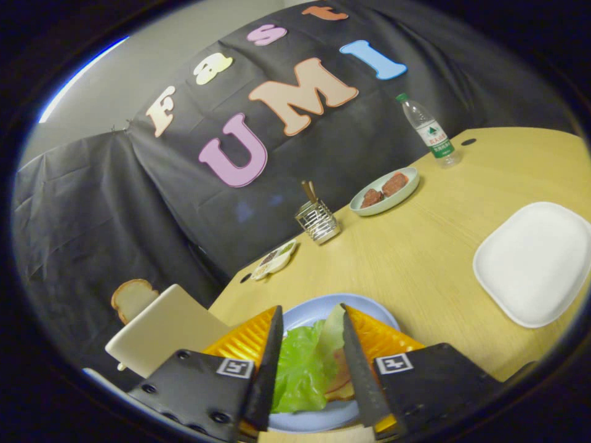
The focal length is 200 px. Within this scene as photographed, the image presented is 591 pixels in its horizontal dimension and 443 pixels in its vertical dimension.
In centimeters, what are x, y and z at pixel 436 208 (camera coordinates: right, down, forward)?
(24.9, -2.9, 29.7)

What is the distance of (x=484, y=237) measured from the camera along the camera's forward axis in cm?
16.6

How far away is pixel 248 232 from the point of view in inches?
37.12

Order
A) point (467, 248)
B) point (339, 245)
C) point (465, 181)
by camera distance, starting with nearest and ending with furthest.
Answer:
point (467, 248) < point (465, 181) < point (339, 245)

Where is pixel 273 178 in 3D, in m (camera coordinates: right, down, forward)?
(-0.095, -0.209, 0.840)

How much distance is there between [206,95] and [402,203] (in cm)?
105.3

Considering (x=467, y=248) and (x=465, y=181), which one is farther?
(x=465, y=181)

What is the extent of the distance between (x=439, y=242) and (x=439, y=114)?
0.743 meters

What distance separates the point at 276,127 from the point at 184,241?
77.7 cm

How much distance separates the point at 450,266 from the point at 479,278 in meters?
0.064

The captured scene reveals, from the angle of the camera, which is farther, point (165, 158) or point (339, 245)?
point (165, 158)

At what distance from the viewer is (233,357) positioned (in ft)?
0.237

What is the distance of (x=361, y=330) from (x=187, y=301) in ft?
1.035

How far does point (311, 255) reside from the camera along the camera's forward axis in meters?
0.505

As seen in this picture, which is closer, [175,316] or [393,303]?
[393,303]

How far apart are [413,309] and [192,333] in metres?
0.331

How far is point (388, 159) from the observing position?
0.708 m

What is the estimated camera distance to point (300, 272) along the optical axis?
45.8 cm

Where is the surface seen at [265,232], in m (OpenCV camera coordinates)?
(-0.139, 0.056, 0.928)

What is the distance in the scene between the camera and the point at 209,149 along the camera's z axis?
85.2 cm

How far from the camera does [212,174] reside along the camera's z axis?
0.887 metres

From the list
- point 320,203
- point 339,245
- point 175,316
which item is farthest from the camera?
point 320,203

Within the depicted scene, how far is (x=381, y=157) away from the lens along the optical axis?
713 mm
